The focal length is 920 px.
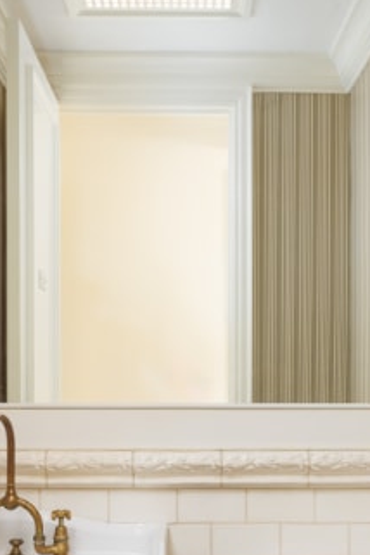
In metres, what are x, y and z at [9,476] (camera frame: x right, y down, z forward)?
(-0.34, 0.38, 1.73)

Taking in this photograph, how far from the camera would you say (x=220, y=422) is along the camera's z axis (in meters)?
1.90

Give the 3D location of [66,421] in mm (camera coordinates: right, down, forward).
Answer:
(-249, 301, 1909)

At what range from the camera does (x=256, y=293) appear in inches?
76.1

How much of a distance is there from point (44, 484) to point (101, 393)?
0.23 metres

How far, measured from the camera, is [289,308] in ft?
6.34

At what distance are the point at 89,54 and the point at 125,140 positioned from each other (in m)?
0.19

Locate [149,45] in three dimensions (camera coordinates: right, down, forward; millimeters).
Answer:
(-73, -474, 1992)

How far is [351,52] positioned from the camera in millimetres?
1992

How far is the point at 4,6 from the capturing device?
2018mm

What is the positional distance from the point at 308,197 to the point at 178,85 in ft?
1.16

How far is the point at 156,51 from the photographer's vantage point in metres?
1.99

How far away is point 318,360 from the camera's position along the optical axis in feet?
6.31

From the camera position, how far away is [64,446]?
190 cm

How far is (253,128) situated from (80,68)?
0.38 metres

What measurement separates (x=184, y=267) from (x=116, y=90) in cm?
39

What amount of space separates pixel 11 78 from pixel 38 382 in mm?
635

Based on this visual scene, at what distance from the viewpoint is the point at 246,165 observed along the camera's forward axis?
6.42ft
